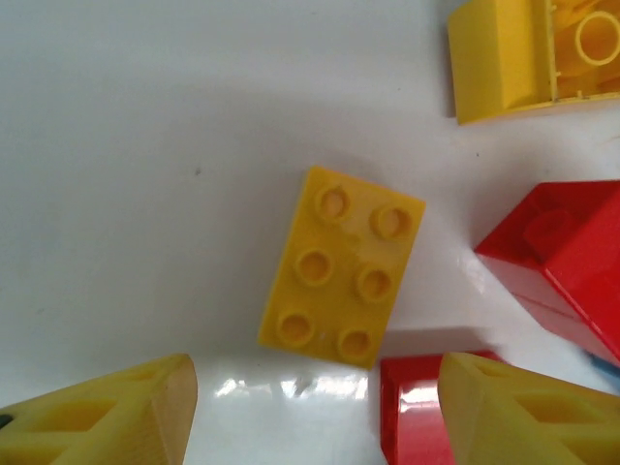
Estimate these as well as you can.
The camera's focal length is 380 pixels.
Q1. Say how much deeper pixel (486, 145) sits than the yellow brick @ (341, 266). Answer in centimetres. Number only.
A1. 2.3

Q2. Tell me the depth offset from pixel (522, 451) to pixel (201, 262). Answer in centimetres. Number only.
A2. 5.5

Q3. Tell me the distance from the viewpoint to pixel (166, 157). Answer in centimetres. Number only.
A3. 10.9

Q4. Does the gap between the lens and pixel (198, 307) exceed 25 centimeters? Answer yes or no.
A4. no

Q5. Using depth, how far is pixel (201, 262) from the yellow brick @ (341, 266) (centimetres)? Number only.
A5. 4.3

Q6. Any idea how far pixel (486, 145) is from pixel (198, 307) (centimetres)? Number only.
A6. 10.2

Q7. How far into the scene is pixel (201, 27), counting from the camera (centimetres)? Number only.
A7. 10.7

Q8. Distance of pixel (543, 340) from the lens (centimetres)? Number only.
A8. 12.8

